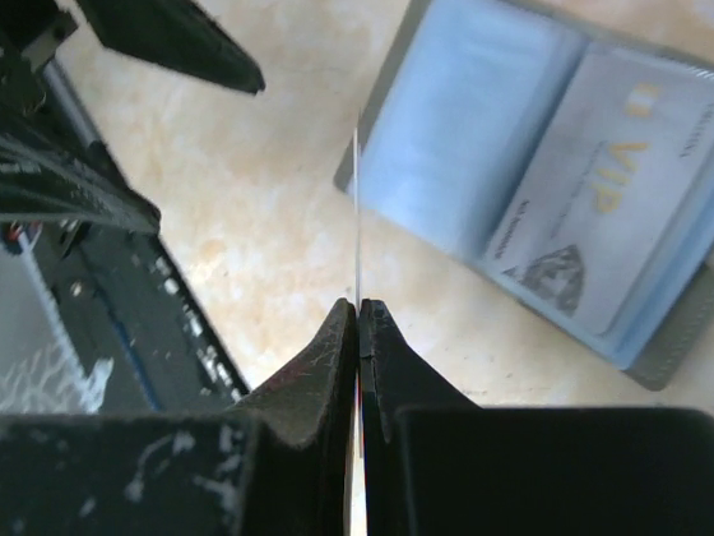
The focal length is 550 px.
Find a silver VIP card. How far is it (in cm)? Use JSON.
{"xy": [641, 118], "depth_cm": 18.2}
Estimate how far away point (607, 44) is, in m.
0.20
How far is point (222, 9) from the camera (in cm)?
33.0
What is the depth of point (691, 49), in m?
0.19
